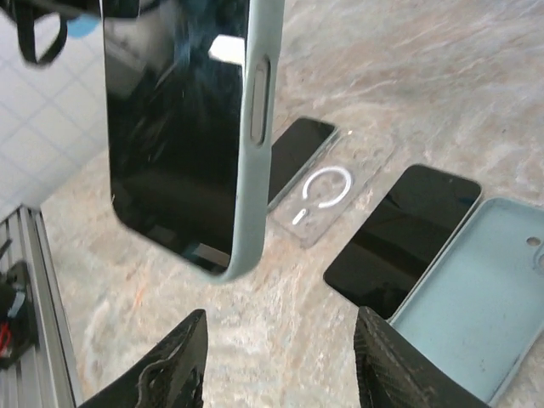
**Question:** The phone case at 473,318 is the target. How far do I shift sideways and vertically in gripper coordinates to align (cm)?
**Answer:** right: 13.4cm and down: 9.8cm

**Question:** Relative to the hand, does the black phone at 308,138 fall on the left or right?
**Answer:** right

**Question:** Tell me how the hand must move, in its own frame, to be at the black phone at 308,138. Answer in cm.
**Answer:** right: 3.5cm, down: 3.3cm and forward: 33.5cm

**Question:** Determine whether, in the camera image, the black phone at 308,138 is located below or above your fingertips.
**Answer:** above

